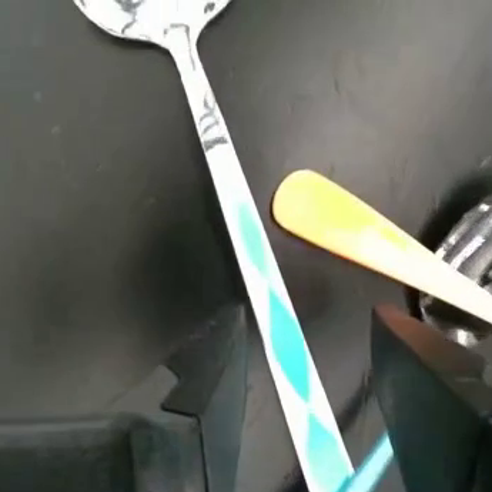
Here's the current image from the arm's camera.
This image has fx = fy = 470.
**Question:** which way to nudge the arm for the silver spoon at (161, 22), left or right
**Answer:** Left

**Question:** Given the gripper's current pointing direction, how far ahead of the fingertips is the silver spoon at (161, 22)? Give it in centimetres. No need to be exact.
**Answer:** Roughly 2 centimetres

